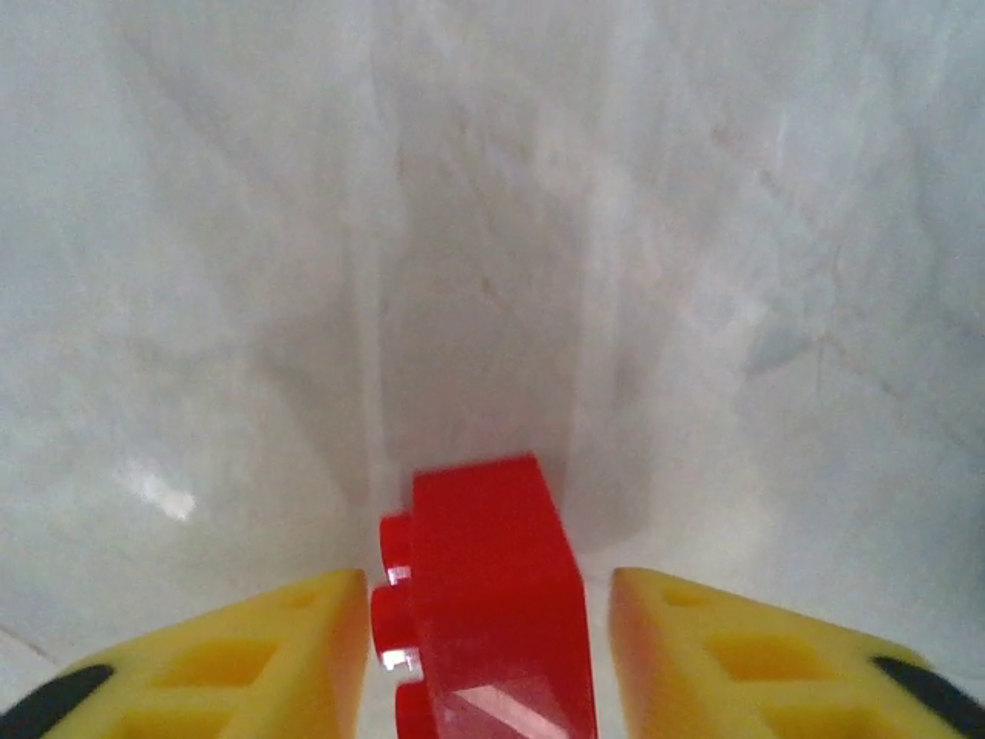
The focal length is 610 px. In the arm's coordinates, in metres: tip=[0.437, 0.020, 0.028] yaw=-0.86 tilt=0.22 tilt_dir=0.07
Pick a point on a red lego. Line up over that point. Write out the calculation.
Red lego: at (480, 601)
Spot straight below the gripper: (488, 600)
Gap right in the picture: about -0.003 m
Gap up in the picture: about 0.016 m
Picture right, in the arm's axes = (cos(yaw), sin(yaw)) = (cos(-0.86), sin(-0.86)) = (0.652, -0.758)
Picture up, in the arm's axes = (-sin(yaw), cos(yaw)) = (0.758, 0.652)
Move = gap right * picture right + gap up * picture up = -0.003 * (0.652, -0.758) + 0.016 * (0.758, 0.652) = (0.010, 0.013) m
Target = tip + move = (0.437, 0.020) + (0.010, 0.013) = (0.447, 0.033) m
Distance to move = sqrt(0.010^2 + 0.013^2) = 0.016 m
Lined up to begin with (within 0.02 m)? 0.016 < 0.02, so yes
